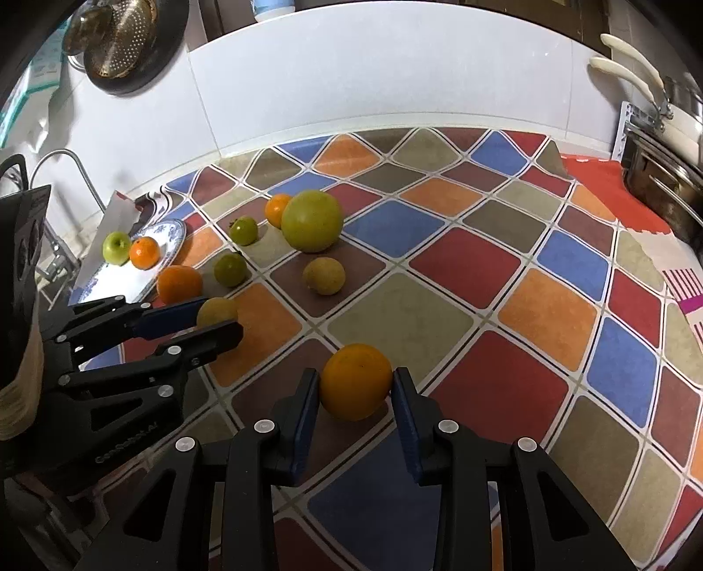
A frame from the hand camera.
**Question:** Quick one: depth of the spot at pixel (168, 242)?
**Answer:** 273 millimetres

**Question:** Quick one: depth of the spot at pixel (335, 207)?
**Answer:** 198 millimetres

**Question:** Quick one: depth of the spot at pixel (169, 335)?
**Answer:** 166 millimetres

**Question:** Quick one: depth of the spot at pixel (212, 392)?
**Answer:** 149 millimetres

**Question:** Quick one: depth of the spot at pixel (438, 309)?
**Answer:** 169 millimetres

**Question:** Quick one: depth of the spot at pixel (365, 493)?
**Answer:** 106 millimetres

